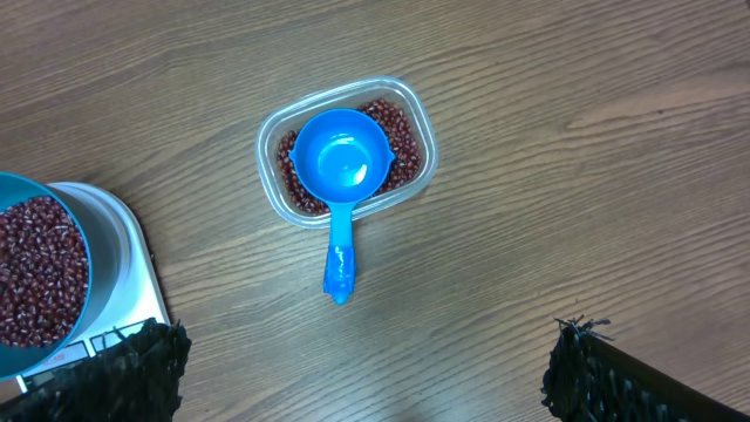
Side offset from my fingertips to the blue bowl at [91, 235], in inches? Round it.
Looks like 9 in left.
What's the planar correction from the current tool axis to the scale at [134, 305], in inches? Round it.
The gripper should go 9 in left and 7 in down.
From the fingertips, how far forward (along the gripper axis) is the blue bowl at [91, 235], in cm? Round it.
I'd say 20 cm.
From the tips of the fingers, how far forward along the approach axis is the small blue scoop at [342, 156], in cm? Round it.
30 cm forward.
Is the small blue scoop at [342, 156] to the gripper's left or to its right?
Pretty sure it's left.
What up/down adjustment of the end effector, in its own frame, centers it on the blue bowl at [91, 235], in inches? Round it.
Move the gripper 3 in down.
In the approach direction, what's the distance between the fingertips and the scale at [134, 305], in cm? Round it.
Looks like 23 cm.
